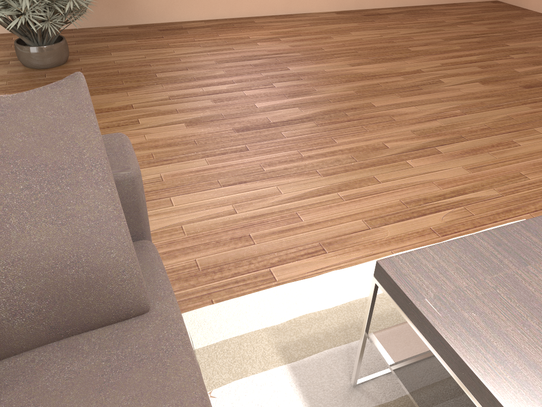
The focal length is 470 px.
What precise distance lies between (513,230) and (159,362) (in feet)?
3.52

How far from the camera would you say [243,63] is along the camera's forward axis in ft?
14.0

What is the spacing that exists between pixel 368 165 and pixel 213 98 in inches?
55.5

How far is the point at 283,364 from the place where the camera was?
1637mm

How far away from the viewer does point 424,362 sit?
135cm

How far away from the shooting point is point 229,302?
73.7 inches

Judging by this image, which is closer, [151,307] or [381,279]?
[151,307]

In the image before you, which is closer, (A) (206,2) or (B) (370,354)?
(B) (370,354)

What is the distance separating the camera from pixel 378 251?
7.10ft

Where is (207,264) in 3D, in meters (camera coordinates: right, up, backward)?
(-0.28, -0.27, -2.06)

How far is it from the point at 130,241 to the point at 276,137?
213cm

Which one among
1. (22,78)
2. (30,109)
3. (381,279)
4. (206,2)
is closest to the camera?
(30,109)

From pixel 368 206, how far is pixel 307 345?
0.98 m

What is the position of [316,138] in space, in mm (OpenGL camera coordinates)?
(298, 431, -3093)

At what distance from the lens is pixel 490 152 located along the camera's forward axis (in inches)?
118

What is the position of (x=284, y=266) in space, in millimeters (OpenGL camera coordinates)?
(59, -278, -2061)

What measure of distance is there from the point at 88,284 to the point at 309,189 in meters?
1.72

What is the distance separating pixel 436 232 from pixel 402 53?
2.92 m

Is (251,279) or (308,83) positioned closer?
(251,279)

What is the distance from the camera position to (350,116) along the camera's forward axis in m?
3.39

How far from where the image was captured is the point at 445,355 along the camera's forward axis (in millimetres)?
1066

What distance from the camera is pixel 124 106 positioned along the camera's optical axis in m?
3.42

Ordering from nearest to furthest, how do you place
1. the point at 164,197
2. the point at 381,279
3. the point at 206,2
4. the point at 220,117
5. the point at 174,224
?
the point at 381,279
the point at 174,224
the point at 164,197
the point at 220,117
the point at 206,2
